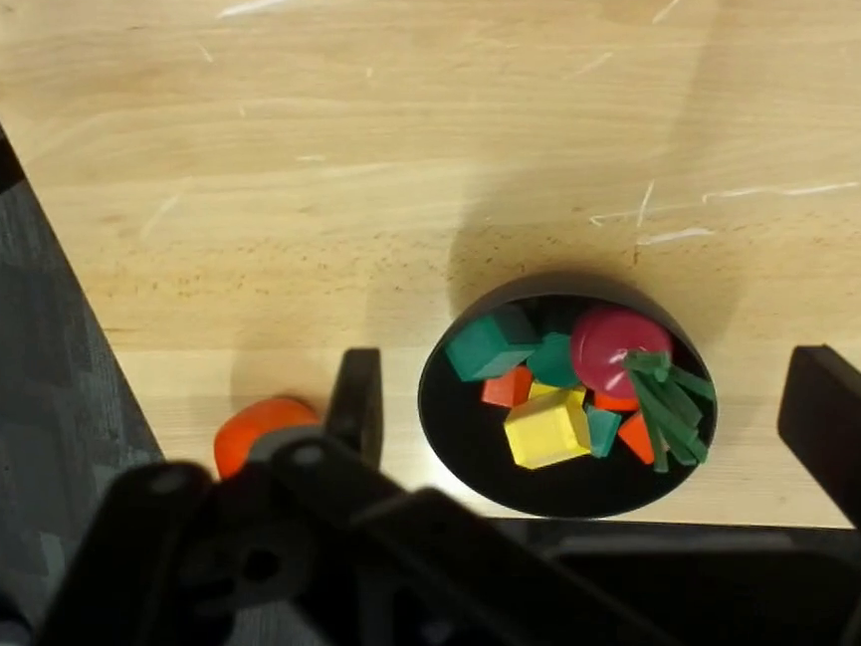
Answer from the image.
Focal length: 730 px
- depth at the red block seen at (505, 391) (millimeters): 451
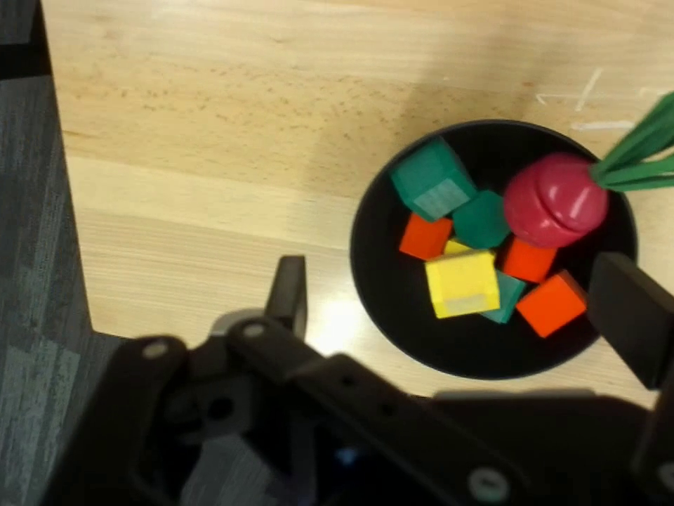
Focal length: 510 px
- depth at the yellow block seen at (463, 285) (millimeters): 315
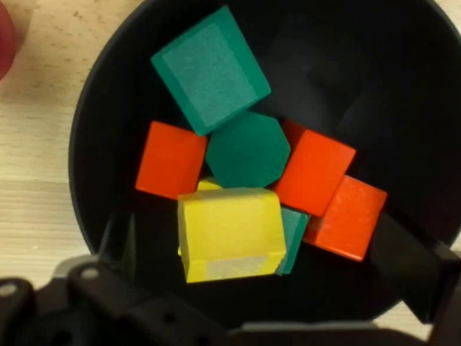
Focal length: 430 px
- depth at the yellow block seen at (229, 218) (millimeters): 181
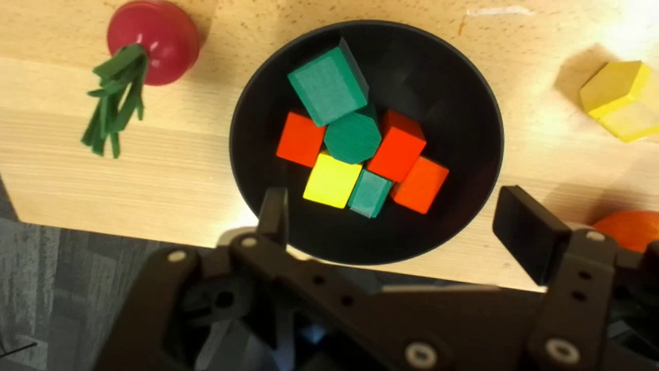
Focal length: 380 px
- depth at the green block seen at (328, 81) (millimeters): 230
